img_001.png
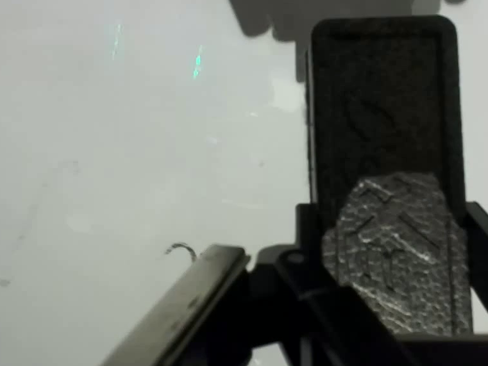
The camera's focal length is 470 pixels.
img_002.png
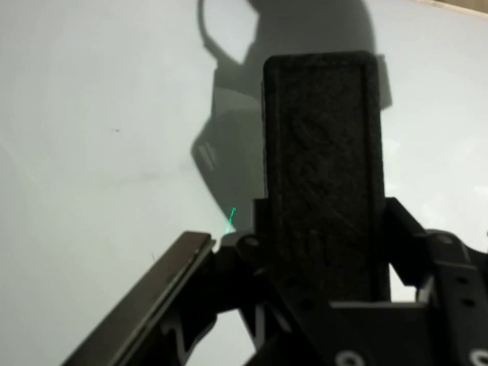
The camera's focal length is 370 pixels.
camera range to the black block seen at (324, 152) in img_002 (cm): 14.8
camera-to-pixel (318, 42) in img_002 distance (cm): 39.1
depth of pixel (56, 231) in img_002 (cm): 27.3
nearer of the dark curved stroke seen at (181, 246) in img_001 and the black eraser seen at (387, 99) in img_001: black eraser
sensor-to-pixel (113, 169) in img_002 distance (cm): 29.5
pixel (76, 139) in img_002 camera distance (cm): 30.9
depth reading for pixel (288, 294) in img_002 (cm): 8.9
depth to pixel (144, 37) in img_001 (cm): 24.2
